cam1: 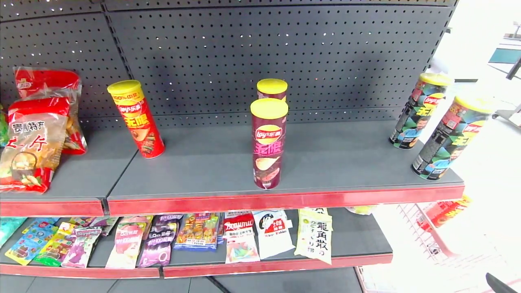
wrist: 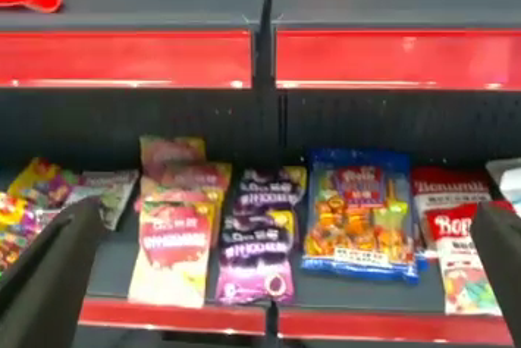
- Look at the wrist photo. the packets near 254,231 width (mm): 113
